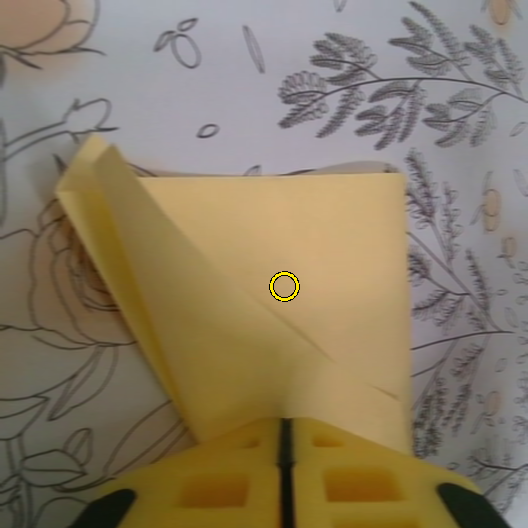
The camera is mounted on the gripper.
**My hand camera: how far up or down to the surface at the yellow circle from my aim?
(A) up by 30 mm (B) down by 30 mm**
A

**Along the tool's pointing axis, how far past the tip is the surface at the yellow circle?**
13 mm

